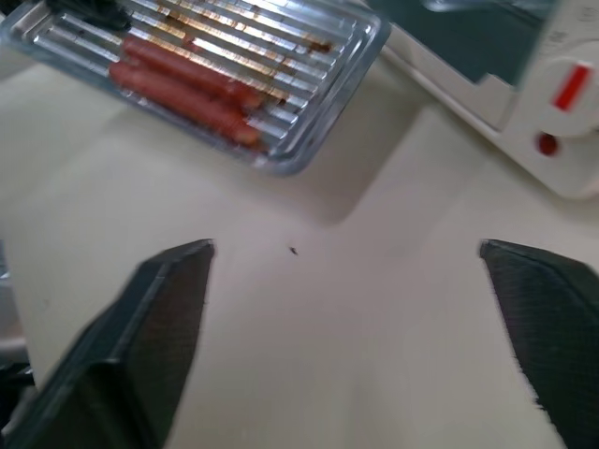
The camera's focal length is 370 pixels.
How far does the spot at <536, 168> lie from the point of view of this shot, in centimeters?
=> It's 20.8 centimeters away.
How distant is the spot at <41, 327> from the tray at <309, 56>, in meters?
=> They're about 0.246 meters apart.
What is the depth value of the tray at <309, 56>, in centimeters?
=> Around 26.6 centimeters.
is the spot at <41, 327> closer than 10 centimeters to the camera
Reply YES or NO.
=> NO
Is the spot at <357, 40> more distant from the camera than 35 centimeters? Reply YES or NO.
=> NO
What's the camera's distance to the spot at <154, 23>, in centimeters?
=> Somewhere near 28.8 centimeters.
